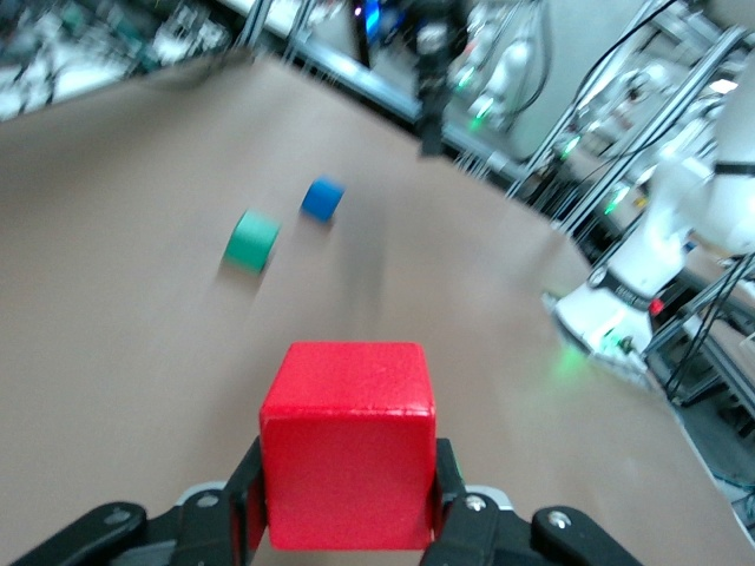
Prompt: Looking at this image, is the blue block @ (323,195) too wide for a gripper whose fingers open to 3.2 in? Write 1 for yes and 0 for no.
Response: 0

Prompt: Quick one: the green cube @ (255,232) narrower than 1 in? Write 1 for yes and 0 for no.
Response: 0

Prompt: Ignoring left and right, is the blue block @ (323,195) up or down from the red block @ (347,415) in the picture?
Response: Up

